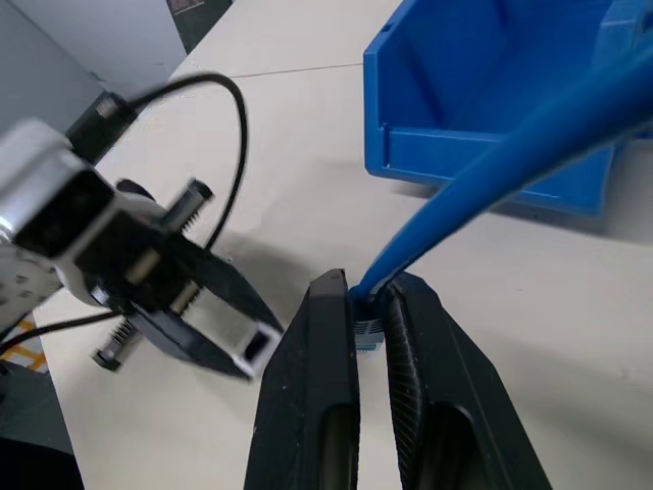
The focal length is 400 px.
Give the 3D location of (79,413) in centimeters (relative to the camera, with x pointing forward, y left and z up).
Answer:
(28.8, 17.5, -12.3)

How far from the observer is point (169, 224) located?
19.6 cm

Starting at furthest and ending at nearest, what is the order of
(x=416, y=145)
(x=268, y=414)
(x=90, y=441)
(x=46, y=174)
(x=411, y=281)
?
(x=90, y=441)
(x=416, y=145)
(x=46, y=174)
(x=411, y=281)
(x=268, y=414)

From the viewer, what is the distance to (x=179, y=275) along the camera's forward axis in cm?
19.5

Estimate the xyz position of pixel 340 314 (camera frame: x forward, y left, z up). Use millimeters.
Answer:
(74, -3, -13)

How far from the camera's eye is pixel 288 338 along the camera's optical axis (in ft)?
0.24

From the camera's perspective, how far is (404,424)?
0.07m

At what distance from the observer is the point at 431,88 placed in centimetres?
23.1

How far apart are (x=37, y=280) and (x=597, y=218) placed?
0.945ft

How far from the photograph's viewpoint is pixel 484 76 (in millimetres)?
258

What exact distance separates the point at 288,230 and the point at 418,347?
0.734ft

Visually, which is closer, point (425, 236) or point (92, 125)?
point (425, 236)

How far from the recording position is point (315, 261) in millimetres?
255

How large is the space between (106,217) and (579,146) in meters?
0.19

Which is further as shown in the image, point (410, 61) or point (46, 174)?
point (410, 61)

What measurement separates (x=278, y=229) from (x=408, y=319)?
224mm

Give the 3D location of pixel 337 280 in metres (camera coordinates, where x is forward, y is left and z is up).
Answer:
(0.088, -0.003, -0.008)

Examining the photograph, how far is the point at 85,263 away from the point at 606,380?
0.711 ft

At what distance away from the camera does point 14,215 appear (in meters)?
0.14

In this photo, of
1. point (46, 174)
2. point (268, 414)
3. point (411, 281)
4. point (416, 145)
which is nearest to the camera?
point (268, 414)

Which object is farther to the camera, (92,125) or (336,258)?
(336,258)

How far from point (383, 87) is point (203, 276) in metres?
0.13

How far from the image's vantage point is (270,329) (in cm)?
17.1
